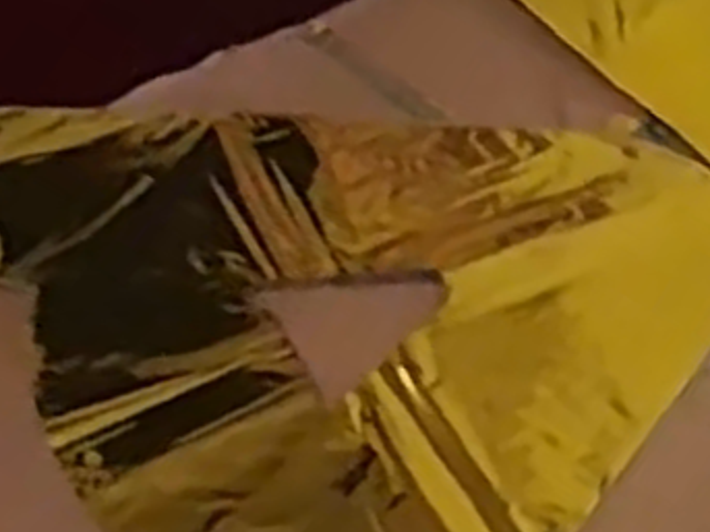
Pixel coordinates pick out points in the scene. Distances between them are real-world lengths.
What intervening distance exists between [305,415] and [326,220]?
9.8 cm

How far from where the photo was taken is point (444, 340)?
1.959 feet

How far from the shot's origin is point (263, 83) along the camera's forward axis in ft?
2.401

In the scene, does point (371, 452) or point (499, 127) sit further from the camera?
point (499, 127)

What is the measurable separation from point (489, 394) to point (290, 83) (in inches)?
8.61

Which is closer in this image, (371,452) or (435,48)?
(371,452)

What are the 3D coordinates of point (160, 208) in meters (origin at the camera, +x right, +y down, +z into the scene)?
(-0.082, -0.025, 0.661)

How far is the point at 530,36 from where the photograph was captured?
0.740 meters

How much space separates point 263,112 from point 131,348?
0.154 m

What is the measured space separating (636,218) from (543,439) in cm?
12.5

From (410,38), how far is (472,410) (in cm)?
24.0

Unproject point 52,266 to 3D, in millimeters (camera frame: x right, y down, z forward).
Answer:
(-123, 0, 643)

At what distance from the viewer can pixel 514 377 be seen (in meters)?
0.582

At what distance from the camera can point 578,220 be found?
0.645 m

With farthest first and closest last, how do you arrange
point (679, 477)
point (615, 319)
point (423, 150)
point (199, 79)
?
1. point (199, 79)
2. point (423, 150)
3. point (615, 319)
4. point (679, 477)

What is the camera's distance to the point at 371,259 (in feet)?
2.070

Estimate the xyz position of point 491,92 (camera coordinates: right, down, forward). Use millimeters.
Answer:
(63, -80, 707)

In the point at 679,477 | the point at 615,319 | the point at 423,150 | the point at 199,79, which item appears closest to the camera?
the point at 679,477

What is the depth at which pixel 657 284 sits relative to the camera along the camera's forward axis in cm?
61.2

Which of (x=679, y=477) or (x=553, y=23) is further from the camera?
(x=553, y=23)

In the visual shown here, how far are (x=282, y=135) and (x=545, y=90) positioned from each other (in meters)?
0.123

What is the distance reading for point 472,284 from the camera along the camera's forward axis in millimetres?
614

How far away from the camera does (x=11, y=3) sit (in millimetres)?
1035
